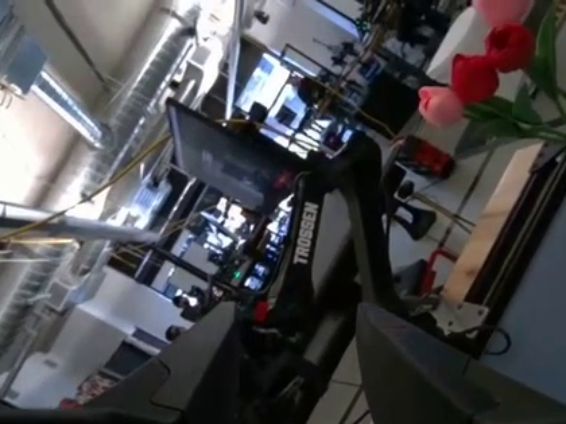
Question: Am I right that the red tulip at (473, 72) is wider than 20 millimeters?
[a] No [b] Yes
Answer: [b] Yes

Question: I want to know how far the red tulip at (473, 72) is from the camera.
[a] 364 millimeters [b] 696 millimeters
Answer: [a] 364 millimeters

